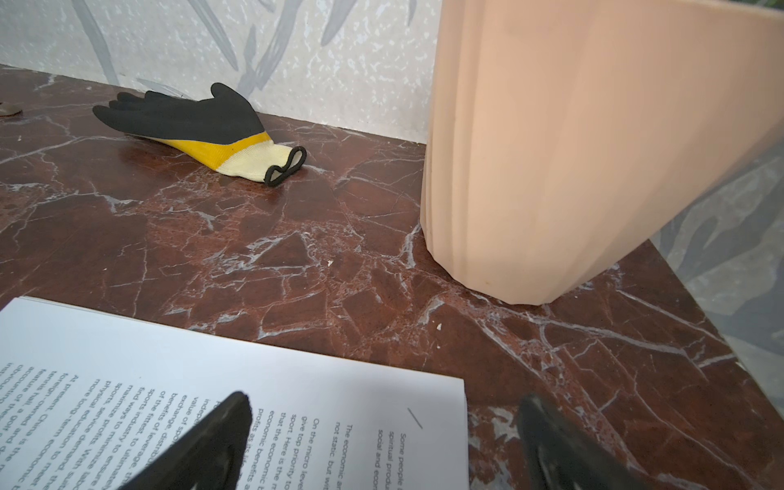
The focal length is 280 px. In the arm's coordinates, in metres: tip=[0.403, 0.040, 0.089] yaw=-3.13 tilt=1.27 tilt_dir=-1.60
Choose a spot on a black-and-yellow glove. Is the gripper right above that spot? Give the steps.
Black-and-yellow glove: at (213, 128)
Spot straight below the gripper: (368, 460)
Gap right in the image: about -0.185 m
Gap up in the image: about 0.269 m
Image right, in the arm's axes = (cos(yaw), sin(yaw)) = (cos(-3.13), sin(-3.13)) = (-1.000, -0.012)
Image up, in the arm's axes = (-sin(yaw), cos(yaw)) = (0.012, -1.000)
Move = gap right * image right + gap up * image up = -0.185 * (-1.000, -0.012) + 0.269 * (0.012, -1.000) = (0.188, -0.267) m
Target = tip + move = (0.403, 0.040) + (0.188, -0.267) = (0.591, -0.227) m
Distance to move = sqrt(0.188^2 + (-0.267)^2) = 0.327 m
Lined up (within 0.02 m)? 0.327 >= 0.02, so no
